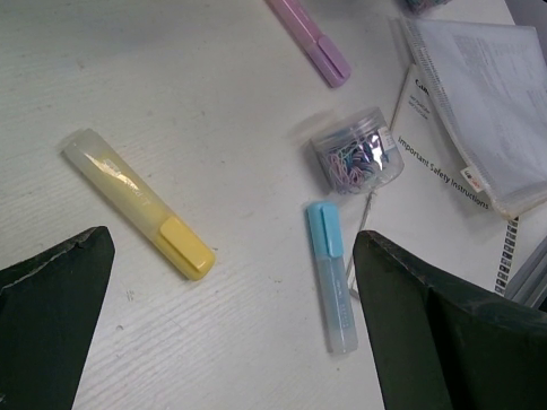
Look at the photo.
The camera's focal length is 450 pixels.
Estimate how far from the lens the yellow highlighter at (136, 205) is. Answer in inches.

about 10.6 inches

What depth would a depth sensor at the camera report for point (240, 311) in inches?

about 12.2 inches

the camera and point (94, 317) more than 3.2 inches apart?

yes

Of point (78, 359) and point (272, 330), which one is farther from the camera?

point (272, 330)

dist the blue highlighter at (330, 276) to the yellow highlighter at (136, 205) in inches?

about 6.3 inches

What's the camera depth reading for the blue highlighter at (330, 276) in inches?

about 13.7 inches

